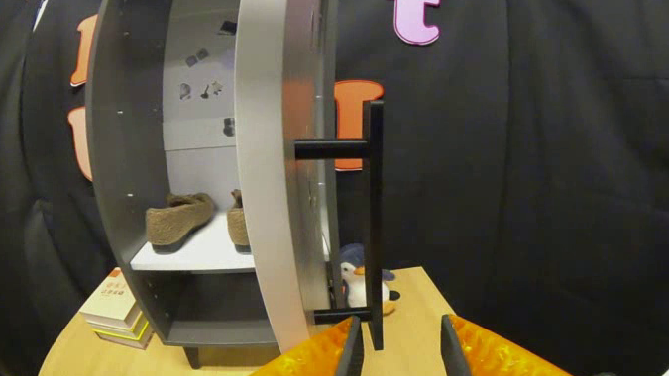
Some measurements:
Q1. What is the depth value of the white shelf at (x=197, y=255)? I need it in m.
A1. around 0.488 m

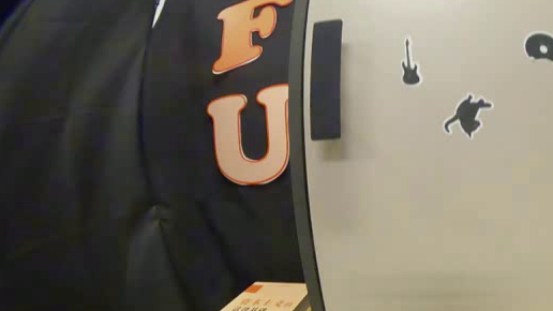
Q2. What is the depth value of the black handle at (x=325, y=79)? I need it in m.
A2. around 0.314 m

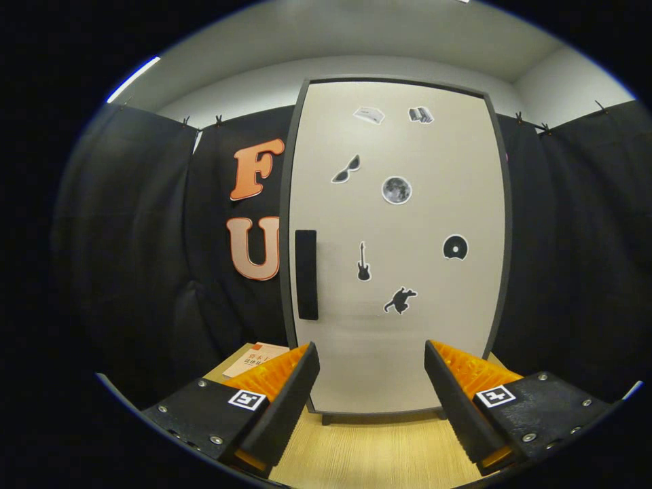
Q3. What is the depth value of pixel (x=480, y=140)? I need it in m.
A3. around 0.218 m

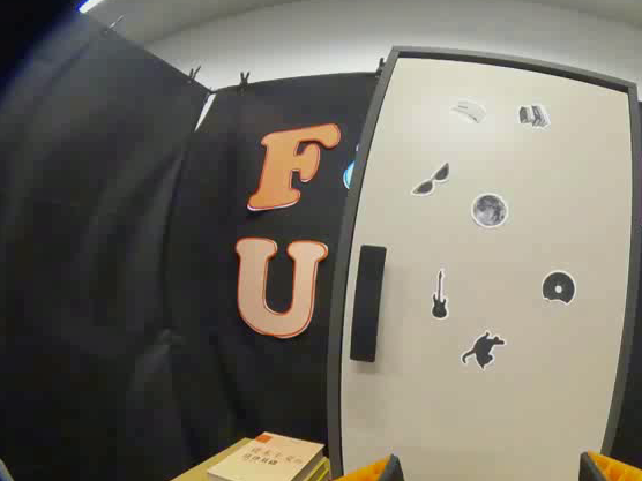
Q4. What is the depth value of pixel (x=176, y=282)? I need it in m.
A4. around 1.165 m

